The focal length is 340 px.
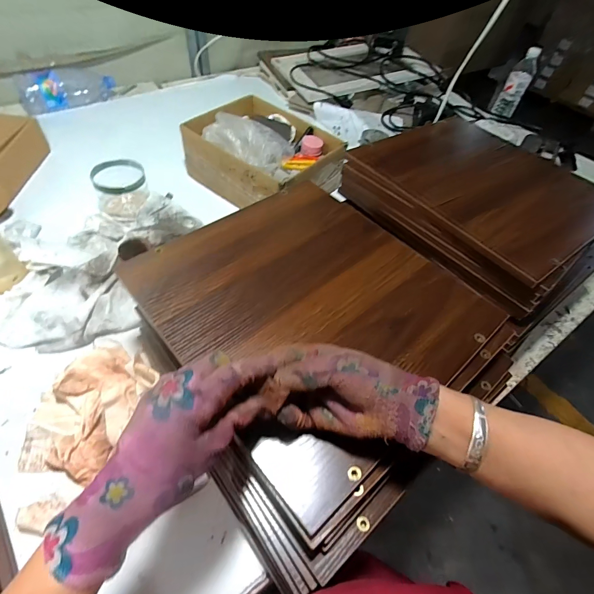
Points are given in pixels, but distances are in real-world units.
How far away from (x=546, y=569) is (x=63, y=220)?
179.2 centimetres

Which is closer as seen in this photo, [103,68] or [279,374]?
[279,374]

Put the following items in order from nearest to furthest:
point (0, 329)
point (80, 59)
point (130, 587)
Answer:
1. point (130, 587)
2. point (0, 329)
3. point (80, 59)

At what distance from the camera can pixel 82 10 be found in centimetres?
101.1

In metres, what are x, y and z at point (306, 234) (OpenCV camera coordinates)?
(0.014, -0.091, 0.497)

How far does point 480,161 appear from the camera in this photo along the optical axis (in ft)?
2.14

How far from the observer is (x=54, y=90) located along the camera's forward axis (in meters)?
0.96

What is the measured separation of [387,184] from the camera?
573 millimetres

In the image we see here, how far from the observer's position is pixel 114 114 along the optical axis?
1080 millimetres

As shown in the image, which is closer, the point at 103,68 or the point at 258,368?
the point at 258,368

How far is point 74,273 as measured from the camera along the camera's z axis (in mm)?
593

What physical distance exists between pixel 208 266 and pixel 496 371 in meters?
0.40

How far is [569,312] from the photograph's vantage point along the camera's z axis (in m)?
0.72

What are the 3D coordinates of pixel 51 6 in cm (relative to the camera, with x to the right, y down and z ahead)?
(-70.2, -83.1, 97.6)

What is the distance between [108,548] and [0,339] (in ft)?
1.71

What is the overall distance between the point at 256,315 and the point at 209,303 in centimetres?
5.8

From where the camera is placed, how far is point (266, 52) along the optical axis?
4.371ft

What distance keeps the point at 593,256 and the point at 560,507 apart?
0.59m

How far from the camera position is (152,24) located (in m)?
1.11

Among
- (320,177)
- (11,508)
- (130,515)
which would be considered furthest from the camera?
(320,177)

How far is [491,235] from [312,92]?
3.015ft

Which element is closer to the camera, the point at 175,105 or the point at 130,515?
the point at 130,515

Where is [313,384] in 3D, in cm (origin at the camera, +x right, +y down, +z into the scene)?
(1.3, 7.2, 28.1)
